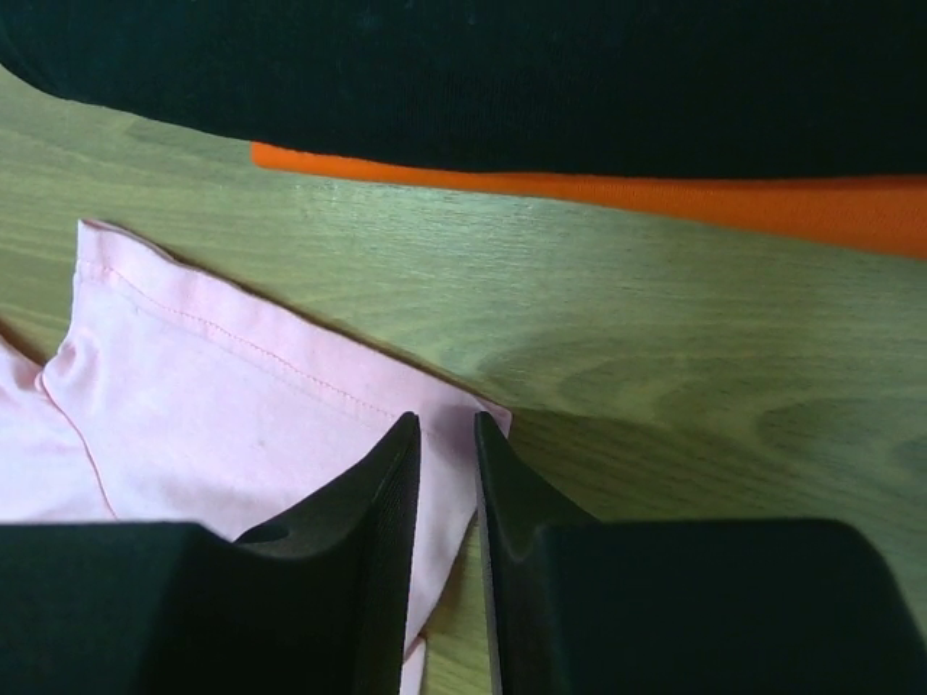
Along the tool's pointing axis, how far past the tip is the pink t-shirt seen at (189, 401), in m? About 0.033 metres.
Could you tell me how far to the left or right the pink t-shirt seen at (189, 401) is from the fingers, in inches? Left 3.6 inches.
